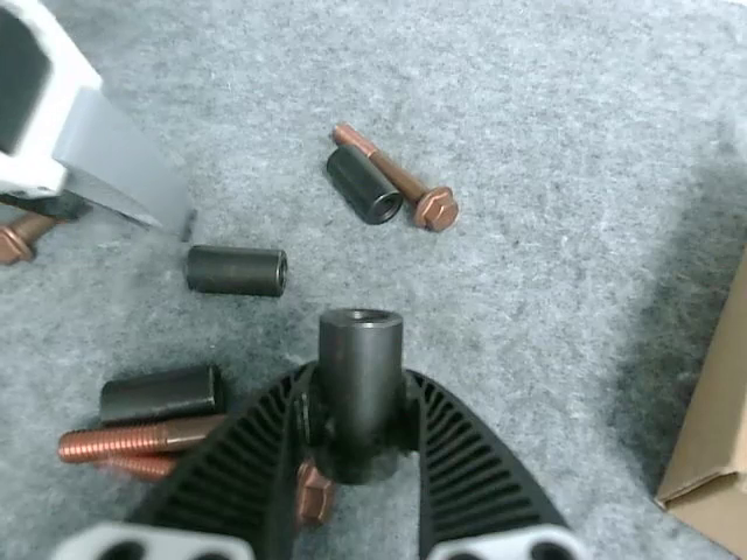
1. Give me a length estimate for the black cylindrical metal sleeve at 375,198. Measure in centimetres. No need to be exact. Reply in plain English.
The longest measurement of the black cylindrical metal sleeve at 375,198 is around 4 centimetres.
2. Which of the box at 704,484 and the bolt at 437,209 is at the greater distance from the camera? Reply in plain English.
Comparing how far the box at 704,484 and the bolt at 437,209 are from the camera, the farther is the bolt.
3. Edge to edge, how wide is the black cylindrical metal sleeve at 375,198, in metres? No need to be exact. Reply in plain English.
The black cylindrical metal sleeve at 375,198 is approximately 0.02 metres in width.
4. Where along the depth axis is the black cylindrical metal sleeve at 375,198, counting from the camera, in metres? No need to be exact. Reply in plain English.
Along the camera's viewing axis, the black cylindrical metal sleeve at 375,198 is 0.21 metres out.
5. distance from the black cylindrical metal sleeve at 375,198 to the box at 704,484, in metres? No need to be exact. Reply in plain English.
The vector from the black cylindrical metal sleeve at 375,198 to the box at 704,484 has a length of 0.14 metres.
